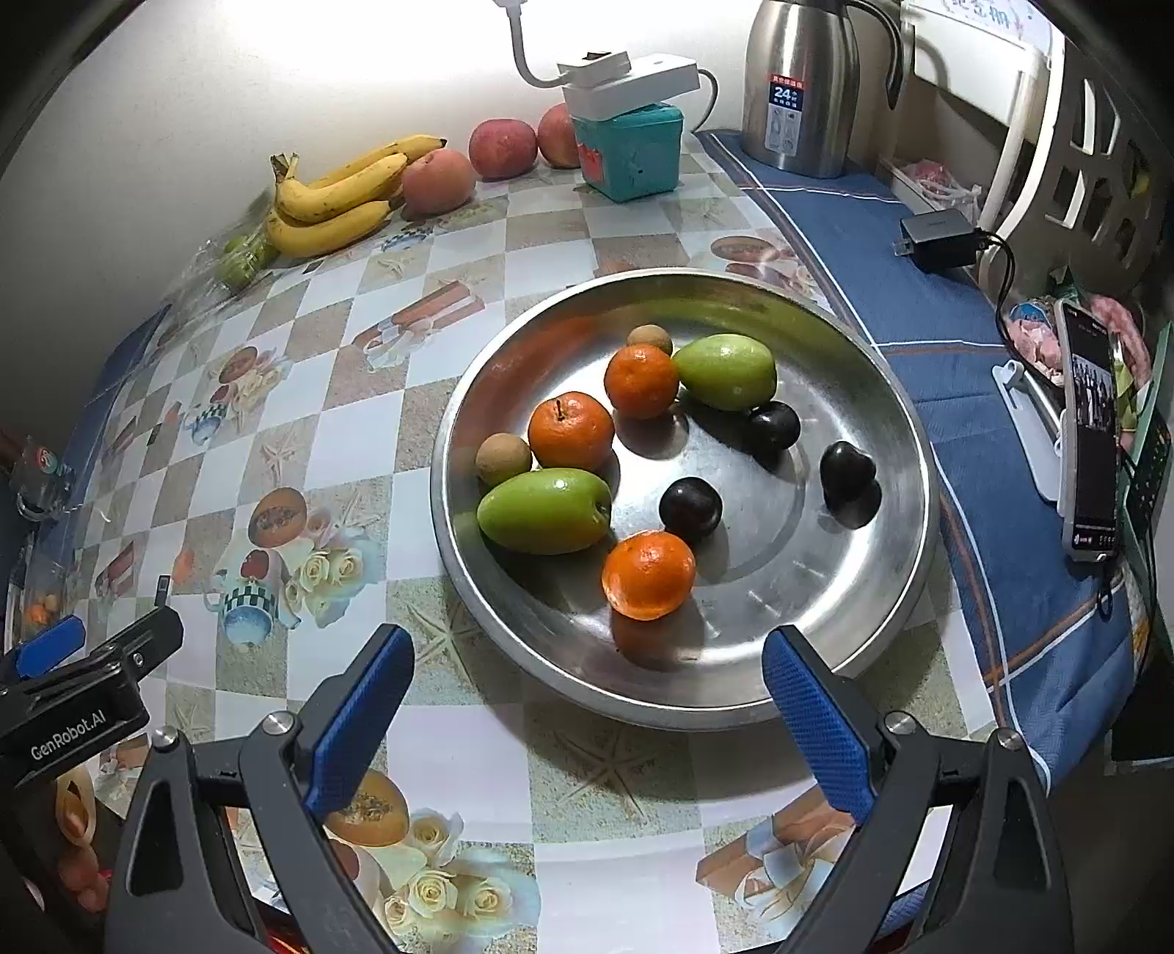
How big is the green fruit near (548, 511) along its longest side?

57mm

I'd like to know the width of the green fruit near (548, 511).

35mm

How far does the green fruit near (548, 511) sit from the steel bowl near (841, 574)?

135mm

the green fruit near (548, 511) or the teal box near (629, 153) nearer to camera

the green fruit

